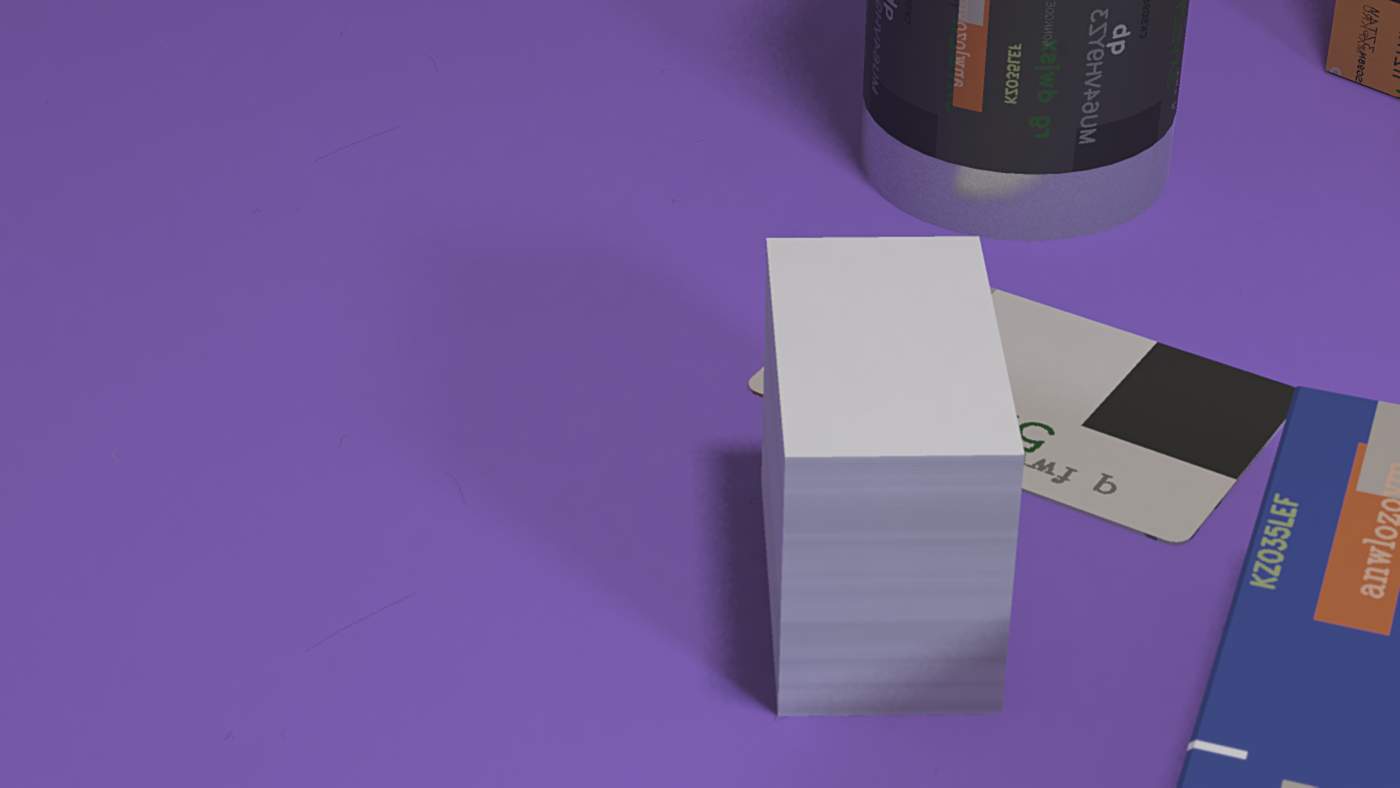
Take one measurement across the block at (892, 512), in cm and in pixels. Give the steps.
Physical size ~ 7.7 cm
Edges: (890, 237), (895, 714)
Size in the image = sqrt((895 - 890)**2 + (714 - 237)**2) = 477 px
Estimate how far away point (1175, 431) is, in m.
0.474
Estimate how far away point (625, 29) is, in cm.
60.2
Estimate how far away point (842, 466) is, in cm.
38.7
